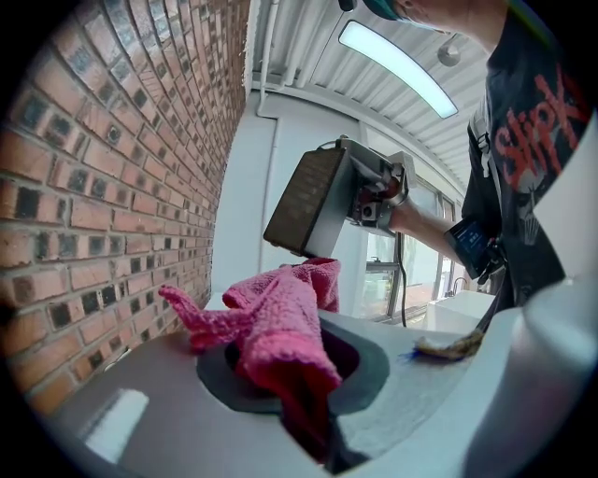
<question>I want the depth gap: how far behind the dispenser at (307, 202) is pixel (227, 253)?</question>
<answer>about 87.1 cm</answer>
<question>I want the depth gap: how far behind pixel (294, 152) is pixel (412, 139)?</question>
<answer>about 37.0 cm</answer>
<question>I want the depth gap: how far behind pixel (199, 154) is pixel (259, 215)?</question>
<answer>about 52.1 cm</answer>
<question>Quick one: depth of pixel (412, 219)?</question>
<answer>about 21.4 cm</answer>
